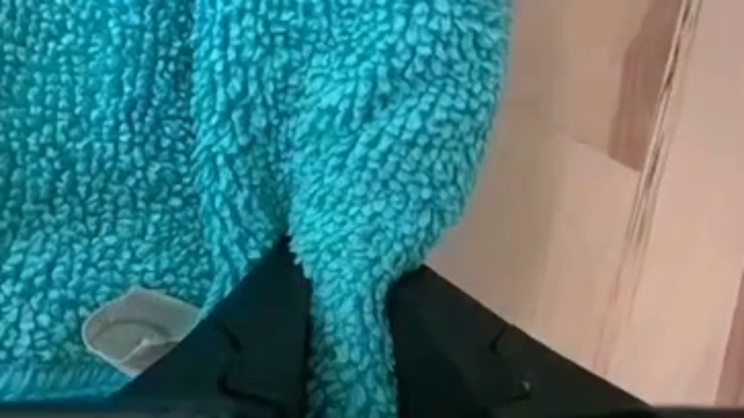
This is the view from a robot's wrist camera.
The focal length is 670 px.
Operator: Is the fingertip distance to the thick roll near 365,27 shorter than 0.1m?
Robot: Yes.
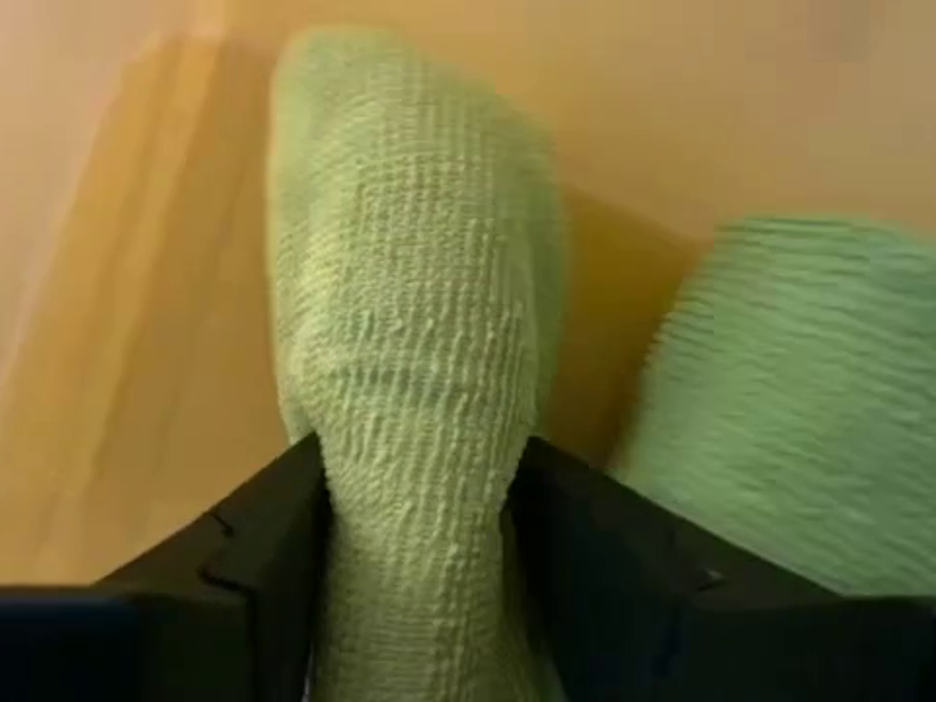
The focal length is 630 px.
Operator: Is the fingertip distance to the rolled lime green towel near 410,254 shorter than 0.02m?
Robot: No.
